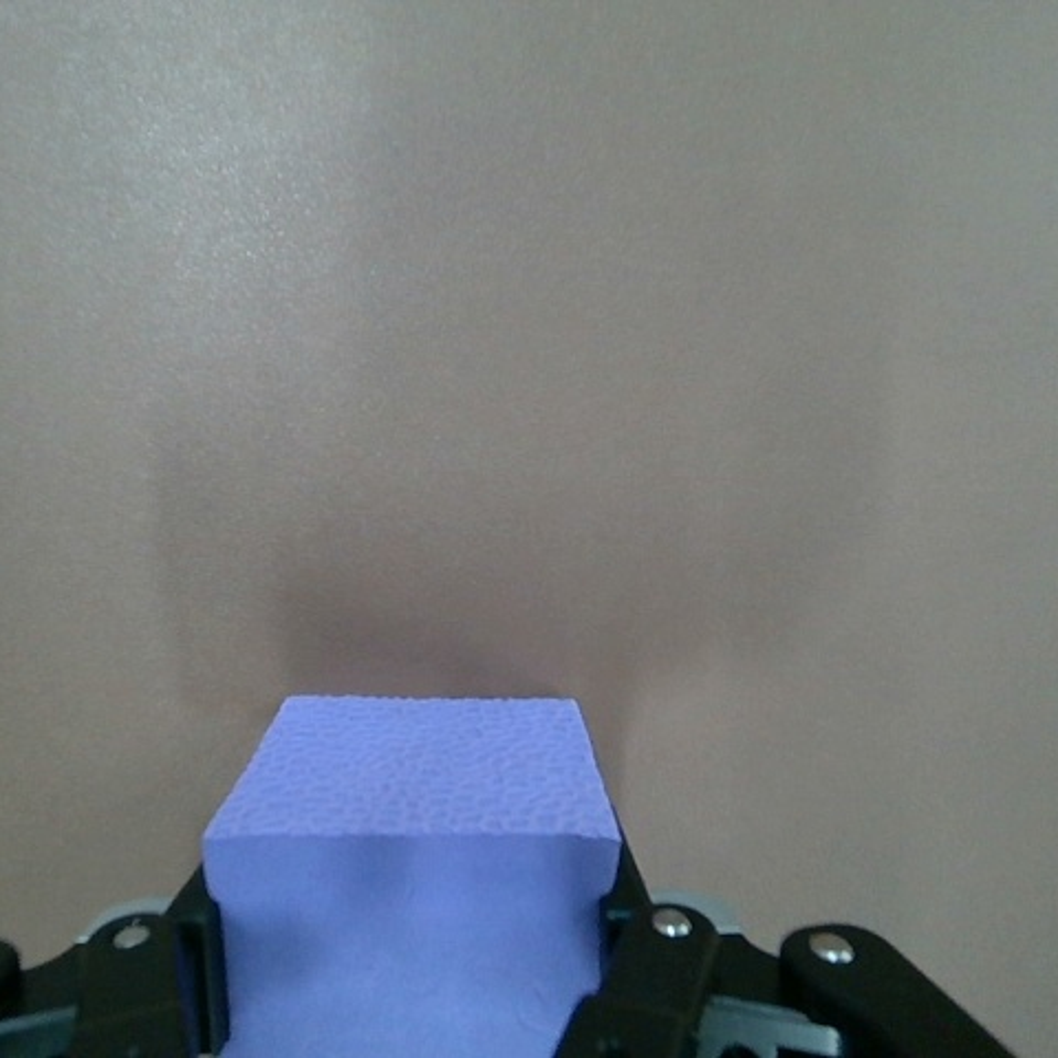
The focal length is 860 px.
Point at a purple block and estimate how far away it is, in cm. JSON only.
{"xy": [411, 854], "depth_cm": 11.9}
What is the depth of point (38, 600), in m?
0.170
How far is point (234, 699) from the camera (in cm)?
17.5
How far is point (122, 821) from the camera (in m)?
0.176
